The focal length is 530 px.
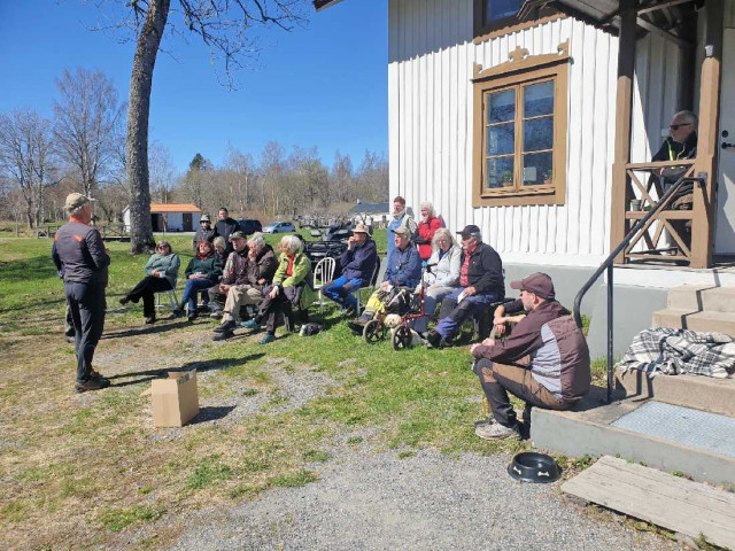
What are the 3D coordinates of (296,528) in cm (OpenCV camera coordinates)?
(-39, 141, 296)

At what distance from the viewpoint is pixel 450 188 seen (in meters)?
8.62

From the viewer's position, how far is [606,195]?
694 centimetres

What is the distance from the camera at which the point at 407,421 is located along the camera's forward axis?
4.34 meters

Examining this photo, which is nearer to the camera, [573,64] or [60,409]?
[60,409]

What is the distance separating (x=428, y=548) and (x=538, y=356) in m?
1.48

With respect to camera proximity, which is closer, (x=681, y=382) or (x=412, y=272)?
(x=681, y=382)

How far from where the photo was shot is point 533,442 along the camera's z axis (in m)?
3.70

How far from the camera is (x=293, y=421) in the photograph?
457 centimetres

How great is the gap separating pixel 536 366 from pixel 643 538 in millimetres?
1215

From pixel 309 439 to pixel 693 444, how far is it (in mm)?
2616

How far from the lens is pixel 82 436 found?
4.44 meters

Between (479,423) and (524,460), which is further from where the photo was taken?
(479,423)

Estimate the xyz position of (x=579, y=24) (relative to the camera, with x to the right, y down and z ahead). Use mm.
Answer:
(2777, -3289, 7000)

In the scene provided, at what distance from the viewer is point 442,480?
3.37m

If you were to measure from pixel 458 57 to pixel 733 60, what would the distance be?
369 centimetres

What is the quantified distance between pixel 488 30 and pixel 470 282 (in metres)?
4.04

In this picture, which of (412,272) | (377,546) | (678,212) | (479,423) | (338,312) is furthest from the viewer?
(338,312)

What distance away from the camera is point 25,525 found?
3.21 meters

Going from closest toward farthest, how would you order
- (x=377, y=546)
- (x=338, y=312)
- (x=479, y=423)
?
(x=377, y=546), (x=479, y=423), (x=338, y=312)

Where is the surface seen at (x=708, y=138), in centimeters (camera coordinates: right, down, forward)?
(310, -125, 486)

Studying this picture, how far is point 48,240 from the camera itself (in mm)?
30000

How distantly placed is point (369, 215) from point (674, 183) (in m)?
55.4
